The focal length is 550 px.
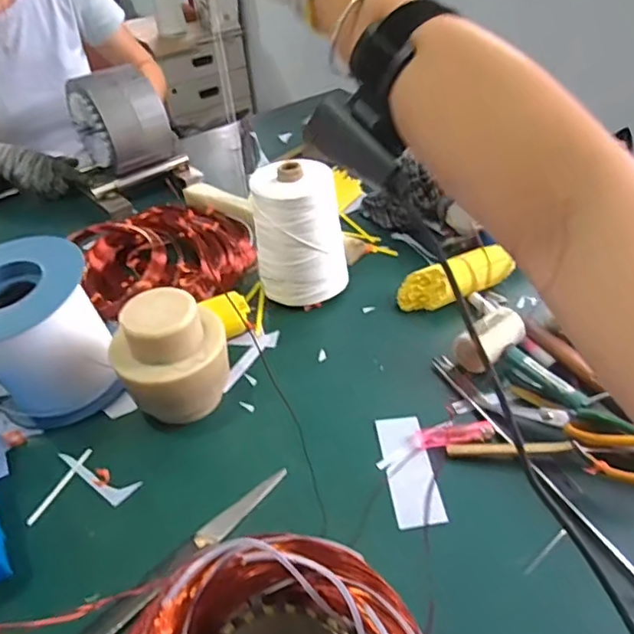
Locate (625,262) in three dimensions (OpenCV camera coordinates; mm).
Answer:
(134, -24, 233)

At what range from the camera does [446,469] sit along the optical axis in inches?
20.63

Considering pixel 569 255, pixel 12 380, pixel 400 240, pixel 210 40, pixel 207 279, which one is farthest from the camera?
pixel 210 40

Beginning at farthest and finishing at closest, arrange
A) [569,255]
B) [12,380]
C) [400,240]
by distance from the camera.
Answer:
[400,240] → [12,380] → [569,255]

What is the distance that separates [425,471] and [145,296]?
0.320 metres

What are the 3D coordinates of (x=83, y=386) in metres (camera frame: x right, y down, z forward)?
(-0.254, 0.077, 0.613)

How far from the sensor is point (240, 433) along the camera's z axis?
0.578 meters

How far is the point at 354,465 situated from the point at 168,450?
0.631 ft

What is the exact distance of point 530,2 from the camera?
4.797ft

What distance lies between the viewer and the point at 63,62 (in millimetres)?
1109

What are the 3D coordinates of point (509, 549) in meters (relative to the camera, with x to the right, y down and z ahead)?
(0.165, 0.199, 0.459)

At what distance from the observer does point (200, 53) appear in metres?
2.540

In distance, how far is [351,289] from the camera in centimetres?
75.5

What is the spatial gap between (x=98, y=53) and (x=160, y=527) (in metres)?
1.067

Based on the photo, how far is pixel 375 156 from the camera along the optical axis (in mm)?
336

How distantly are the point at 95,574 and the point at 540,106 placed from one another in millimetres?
485

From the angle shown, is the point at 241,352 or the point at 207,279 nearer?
the point at 241,352

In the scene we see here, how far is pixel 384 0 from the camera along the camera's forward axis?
1.020 ft

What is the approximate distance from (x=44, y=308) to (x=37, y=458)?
152 mm

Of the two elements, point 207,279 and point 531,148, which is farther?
point 207,279

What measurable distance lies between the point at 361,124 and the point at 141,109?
2.277ft

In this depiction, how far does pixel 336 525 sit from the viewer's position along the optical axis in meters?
0.490

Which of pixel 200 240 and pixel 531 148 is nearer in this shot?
pixel 531 148
